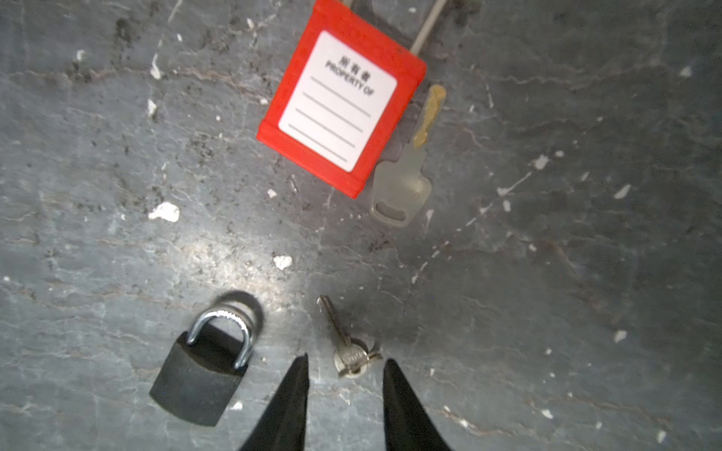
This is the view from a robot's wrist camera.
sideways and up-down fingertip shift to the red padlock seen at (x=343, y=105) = 0.00 meters to the right and 0.08 meters up.
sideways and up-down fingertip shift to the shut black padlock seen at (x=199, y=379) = 0.06 meters to the left and 0.01 meters down.
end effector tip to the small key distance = 0.02 meters.
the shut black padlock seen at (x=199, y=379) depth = 0.11 meters.
